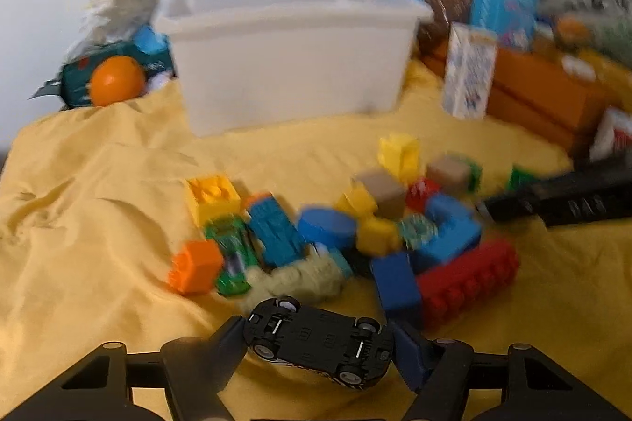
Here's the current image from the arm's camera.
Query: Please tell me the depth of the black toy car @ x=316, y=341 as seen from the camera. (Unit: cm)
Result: 13.9 cm.
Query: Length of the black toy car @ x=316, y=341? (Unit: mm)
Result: 62 mm.
